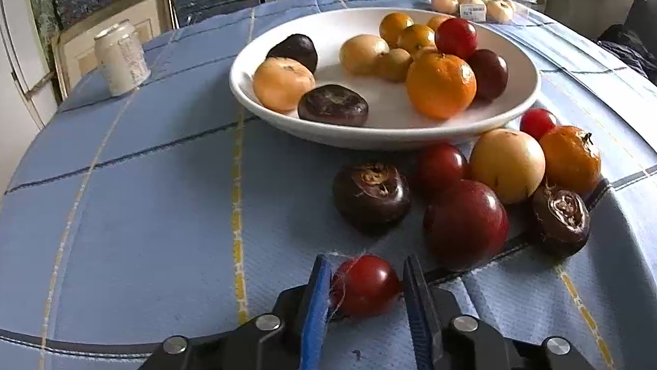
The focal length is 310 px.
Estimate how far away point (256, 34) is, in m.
0.387
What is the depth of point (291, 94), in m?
0.203
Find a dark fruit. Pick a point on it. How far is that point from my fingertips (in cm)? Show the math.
Where the fingertips would meet: pixel (367, 266), depth ≈ 13.1 cm
Dark fruit: pixel (328, 104), depth ≈ 18.4 cm
Forward = object depth - fingertip depth = 18.4 - 13.1 = 5.3 cm
Right of the fingertips ≈ -2.4 cm
Down from the fingertips ≈ -8.4 cm
Total distance = sqrt(forward^2 + right^2 + down^2) = sqrt(5.3^2 + (-2.4)^2 + (-8.4)^2) = 10.2 cm
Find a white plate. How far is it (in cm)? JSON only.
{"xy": [417, 131], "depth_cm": 15.6}
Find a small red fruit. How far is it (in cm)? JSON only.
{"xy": [454, 37], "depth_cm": 19.5}
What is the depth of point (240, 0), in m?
1.068
